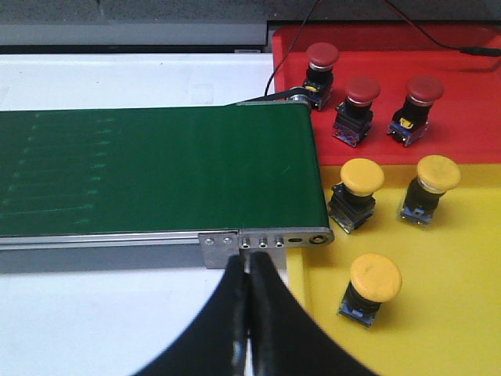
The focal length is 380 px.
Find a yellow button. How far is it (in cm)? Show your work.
Location: (376, 277)
Edges: (351, 277), (401, 277)
Apparent span = 401 - 351 = 50 px
Actual span: about 3.6 cm
Distance = focal length * actual span / apparent span = 380 * 3.6 / 50 = 27.4 cm
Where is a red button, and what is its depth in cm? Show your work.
Location: (322, 54)
Edges: (307, 54), (338, 54)
Apparent span = 338 - 307 = 31 px
Actual span: about 3.6 cm
Distance = focal length * actual span / apparent span = 380 * 3.6 / 31 = 44.1 cm
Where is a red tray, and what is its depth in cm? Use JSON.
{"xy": [387, 52], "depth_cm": 56.6}
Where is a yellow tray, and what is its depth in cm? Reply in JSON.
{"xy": [439, 328], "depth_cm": 33.5}
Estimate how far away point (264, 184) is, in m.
0.346
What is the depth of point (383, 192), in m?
0.422
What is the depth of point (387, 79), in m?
0.533
